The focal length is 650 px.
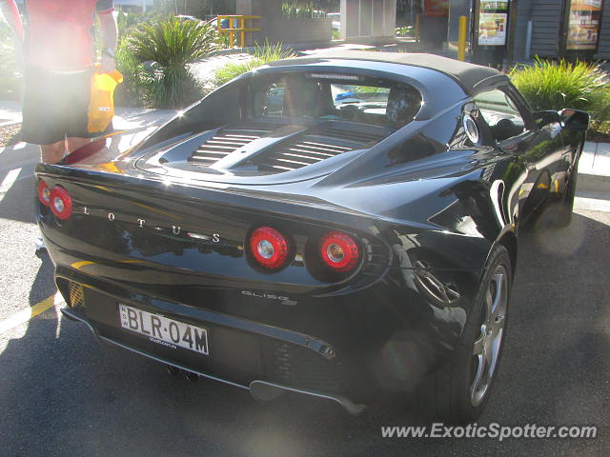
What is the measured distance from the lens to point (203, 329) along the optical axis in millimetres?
2402

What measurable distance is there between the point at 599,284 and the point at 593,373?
1278 millimetres

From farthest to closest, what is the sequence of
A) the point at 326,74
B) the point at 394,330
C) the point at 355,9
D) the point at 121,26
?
the point at 355,9
the point at 121,26
the point at 326,74
the point at 394,330

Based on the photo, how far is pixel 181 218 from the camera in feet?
7.83

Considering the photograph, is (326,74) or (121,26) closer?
(326,74)

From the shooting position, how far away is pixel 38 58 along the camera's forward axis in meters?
4.79

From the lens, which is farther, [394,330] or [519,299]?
[519,299]

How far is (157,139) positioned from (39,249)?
1740 millimetres

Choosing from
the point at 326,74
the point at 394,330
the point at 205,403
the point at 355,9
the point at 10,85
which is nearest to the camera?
the point at 394,330

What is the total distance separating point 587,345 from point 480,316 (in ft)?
4.06

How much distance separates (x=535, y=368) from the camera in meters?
3.18

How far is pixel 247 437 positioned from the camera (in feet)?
8.64

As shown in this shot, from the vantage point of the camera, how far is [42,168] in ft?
9.39

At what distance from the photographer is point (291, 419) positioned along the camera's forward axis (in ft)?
9.04

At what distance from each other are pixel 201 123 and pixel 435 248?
1843 mm

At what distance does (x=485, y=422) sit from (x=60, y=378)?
77.1 inches

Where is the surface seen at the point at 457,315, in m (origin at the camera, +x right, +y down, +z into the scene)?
(0.55, 0.31, 2.31)

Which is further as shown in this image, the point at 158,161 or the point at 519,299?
the point at 519,299

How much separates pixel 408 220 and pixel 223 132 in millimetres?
1526

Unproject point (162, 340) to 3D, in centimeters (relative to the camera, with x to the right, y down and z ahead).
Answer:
(-56, 44, 255)

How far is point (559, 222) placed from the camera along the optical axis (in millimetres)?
5219

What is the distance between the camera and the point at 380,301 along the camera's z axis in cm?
215

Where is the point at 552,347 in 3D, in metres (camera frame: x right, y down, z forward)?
(1.30, 0.63, 3.39)
